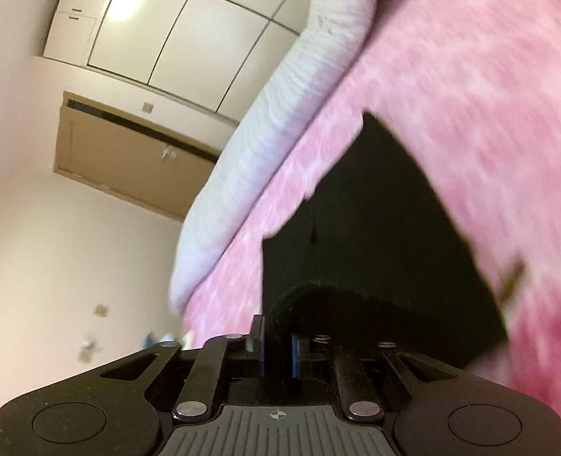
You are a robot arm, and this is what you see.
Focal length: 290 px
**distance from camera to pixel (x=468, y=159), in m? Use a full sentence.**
Relative to the camera, pixel (x=468, y=159) sits at a depth of 0.281 m.

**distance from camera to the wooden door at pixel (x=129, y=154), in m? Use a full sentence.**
Relative to the camera, the wooden door at pixel (x=129, y=154) sits at a depth of 2.278 m.

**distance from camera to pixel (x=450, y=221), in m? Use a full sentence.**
Relative to the camera, pixel (x=450, y=221) sits at a depth of 0.276 m.

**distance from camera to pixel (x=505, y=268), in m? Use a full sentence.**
Relative to the camera, pixel (x=505, y=268) sits at a depth of 0.196 m.

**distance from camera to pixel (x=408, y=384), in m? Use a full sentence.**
Relative to the camera, pixel (x=408, y=384) sits at a depth of 0.061 m.

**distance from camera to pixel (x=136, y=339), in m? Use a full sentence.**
Relative to the camera, pixel (x=136, y=339) sits at a depth of 1.896 m.

